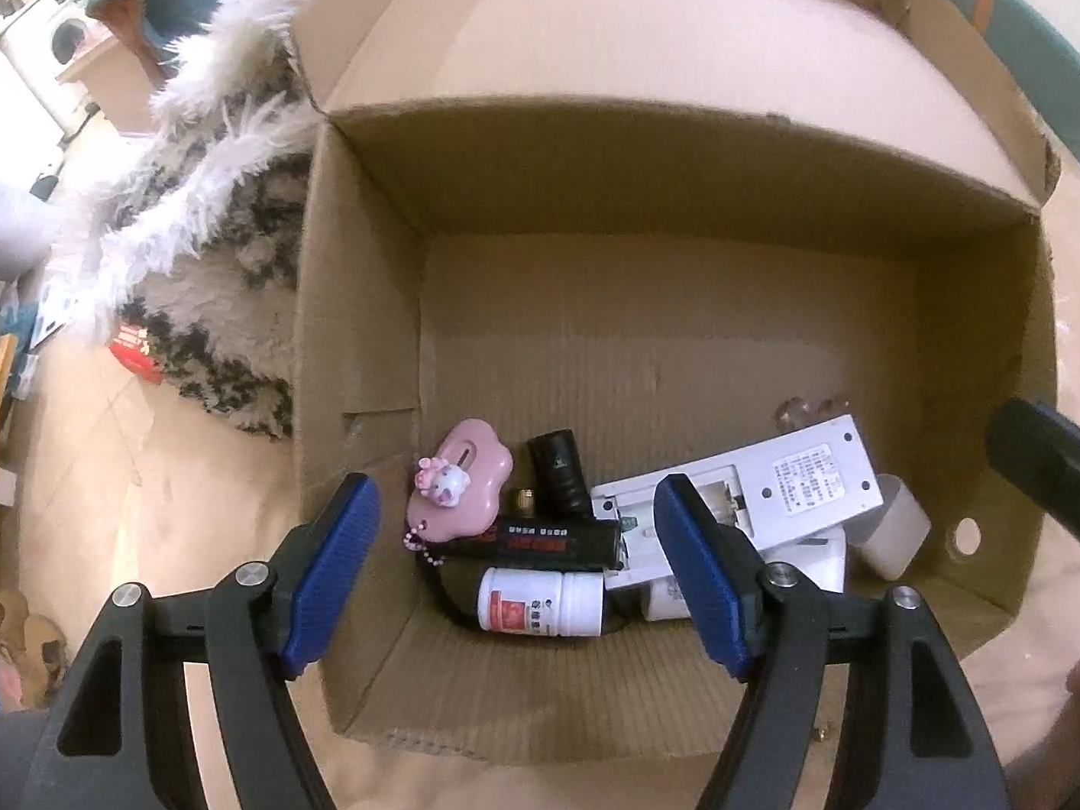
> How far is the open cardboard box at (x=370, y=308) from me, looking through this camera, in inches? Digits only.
5.8
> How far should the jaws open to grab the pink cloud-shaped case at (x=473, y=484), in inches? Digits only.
1.3
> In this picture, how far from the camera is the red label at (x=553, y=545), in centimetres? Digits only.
16.8
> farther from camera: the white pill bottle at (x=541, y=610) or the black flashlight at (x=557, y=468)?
black flashlight
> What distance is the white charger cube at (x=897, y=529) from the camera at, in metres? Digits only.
0.161
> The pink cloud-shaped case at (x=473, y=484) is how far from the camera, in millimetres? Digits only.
177
